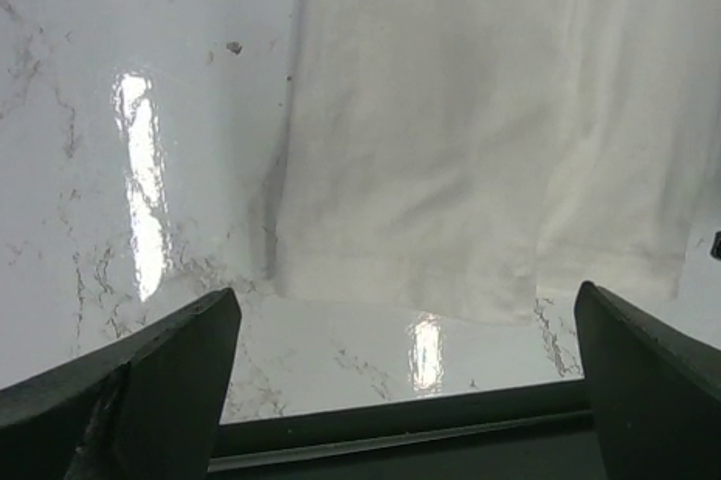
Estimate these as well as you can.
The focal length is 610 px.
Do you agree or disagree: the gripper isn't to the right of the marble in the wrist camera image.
Disagree.
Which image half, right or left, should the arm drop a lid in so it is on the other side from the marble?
Right.
